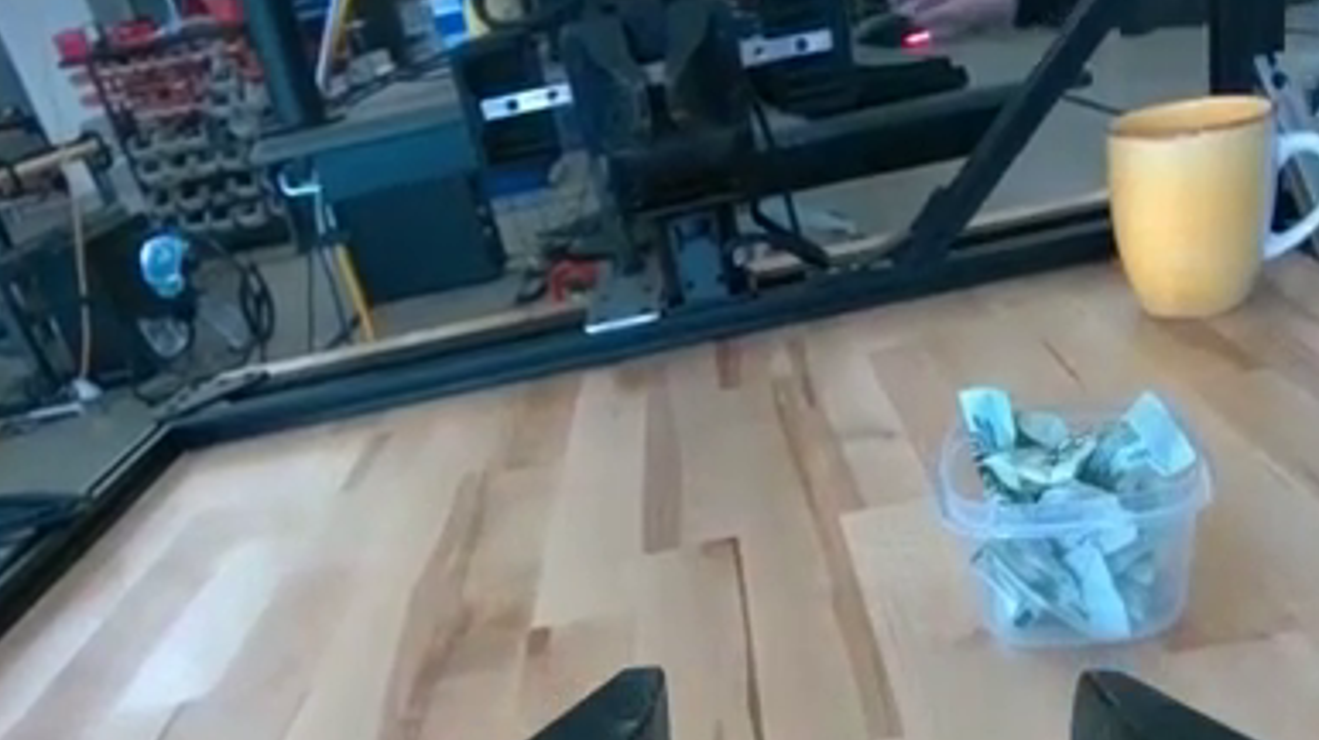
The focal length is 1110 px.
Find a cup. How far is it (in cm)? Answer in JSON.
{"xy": [1200, 155], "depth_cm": 55.8}
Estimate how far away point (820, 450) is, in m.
0.531
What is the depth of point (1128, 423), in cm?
35.9
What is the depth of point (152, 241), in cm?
340.7
